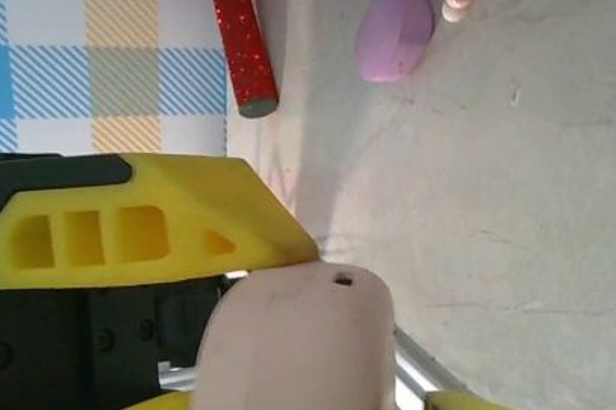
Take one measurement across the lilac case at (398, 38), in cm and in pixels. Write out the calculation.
Actual span: about 4.2 cm
Opposite edges: (361, 22), (424, 50)
Span in pixels = sqrt((424 - 361)^2 + (50 - 22)^2) = 69 px
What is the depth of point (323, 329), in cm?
8.1
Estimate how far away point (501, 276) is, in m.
0.301
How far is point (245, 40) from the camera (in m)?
0.587
